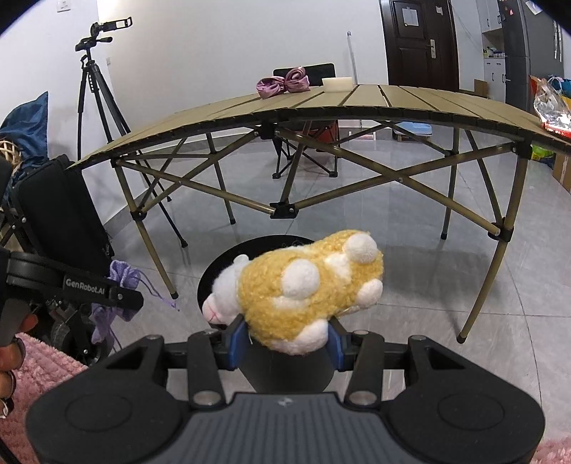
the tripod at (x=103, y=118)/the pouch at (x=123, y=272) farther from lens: the tripod
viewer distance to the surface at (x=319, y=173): 137.0 centimetres
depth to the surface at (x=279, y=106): 32.3 centimetres
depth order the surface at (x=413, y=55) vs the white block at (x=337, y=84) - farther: the surface at (x=413, y=55)
